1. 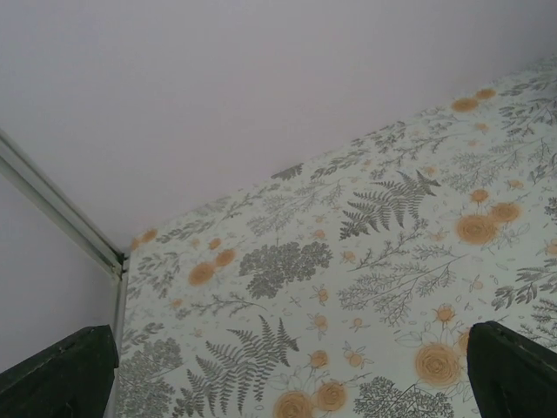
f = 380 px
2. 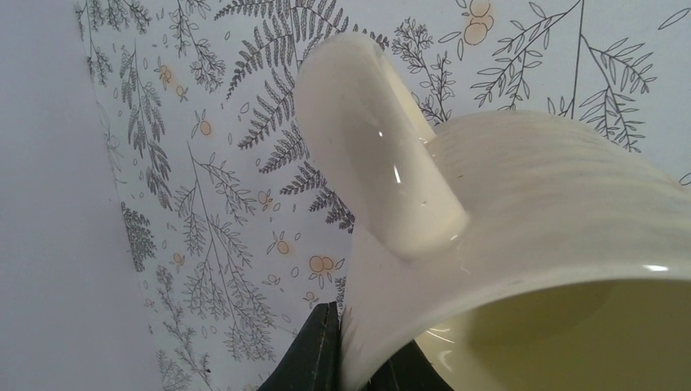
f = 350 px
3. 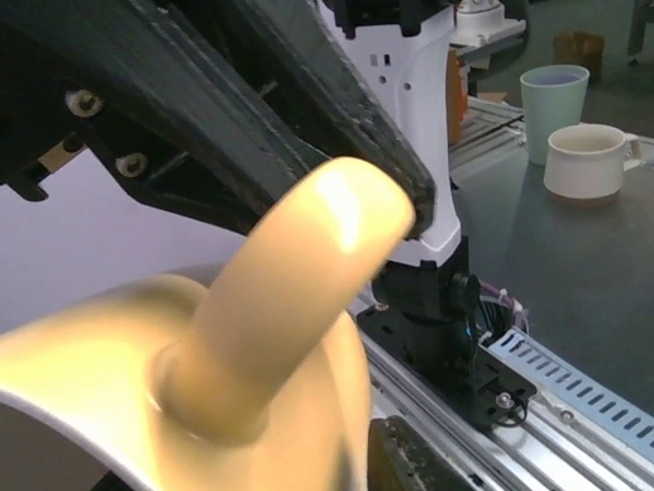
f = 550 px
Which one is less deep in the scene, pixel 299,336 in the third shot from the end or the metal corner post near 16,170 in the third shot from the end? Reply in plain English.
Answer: Should be pixel 299,336 in the third shot from the end.
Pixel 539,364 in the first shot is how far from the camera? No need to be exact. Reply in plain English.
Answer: It's about 7 centimetres away.
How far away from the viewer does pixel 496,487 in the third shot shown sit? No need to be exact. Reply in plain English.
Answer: About 46 centimetres.
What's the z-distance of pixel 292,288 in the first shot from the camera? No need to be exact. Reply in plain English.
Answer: About 47 centimetres from the camera.
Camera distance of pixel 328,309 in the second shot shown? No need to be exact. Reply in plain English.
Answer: Pixel 328,309 in the second shot shown sits about 9 centimetres away.
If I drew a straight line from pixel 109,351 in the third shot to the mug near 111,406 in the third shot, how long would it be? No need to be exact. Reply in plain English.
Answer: Looks like 1 centimetre.
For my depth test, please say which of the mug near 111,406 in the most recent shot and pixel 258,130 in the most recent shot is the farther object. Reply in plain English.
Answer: Pixel 258,130 in the most recent shot is further away.
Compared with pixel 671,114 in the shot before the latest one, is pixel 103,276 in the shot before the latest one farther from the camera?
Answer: Yes.
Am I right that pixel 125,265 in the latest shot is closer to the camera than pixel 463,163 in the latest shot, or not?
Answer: Yes.
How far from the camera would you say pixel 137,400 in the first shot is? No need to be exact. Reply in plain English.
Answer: It's about 43 centimetres away.
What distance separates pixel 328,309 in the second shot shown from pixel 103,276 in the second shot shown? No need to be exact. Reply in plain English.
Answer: Close to 26 centimetres.
